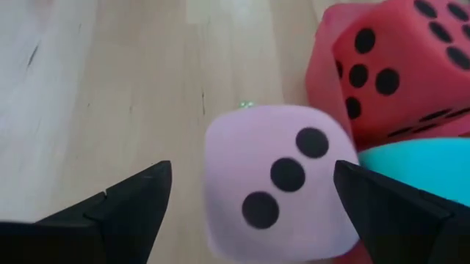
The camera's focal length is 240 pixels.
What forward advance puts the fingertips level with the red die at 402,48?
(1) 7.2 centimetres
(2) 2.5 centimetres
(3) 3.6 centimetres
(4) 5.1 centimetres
(4)
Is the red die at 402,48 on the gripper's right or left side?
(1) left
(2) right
(2)
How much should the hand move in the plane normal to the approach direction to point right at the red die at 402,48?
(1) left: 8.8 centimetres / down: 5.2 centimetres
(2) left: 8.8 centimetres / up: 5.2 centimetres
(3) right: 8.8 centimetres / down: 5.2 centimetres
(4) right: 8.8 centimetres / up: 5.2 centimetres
(4)
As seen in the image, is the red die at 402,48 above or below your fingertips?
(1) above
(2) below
(1)
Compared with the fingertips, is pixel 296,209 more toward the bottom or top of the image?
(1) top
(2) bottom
(2)
